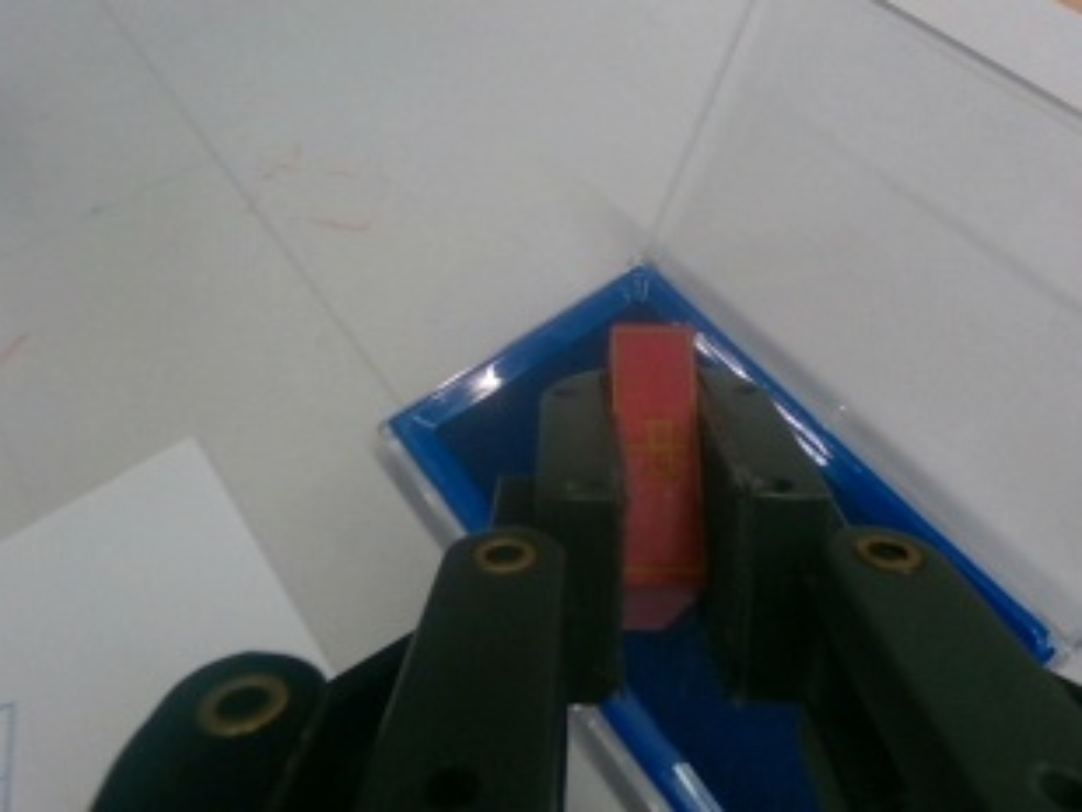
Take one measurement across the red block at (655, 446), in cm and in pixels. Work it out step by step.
Physical span ≈ 4.1 cm
Opposite edges: (653, 323), (659, 623)
Span in pixels = √((659 − 653)² + (623 − 323)²) = 300 px
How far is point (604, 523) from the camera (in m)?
0.077
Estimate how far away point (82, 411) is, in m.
0.210
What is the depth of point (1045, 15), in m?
0.304
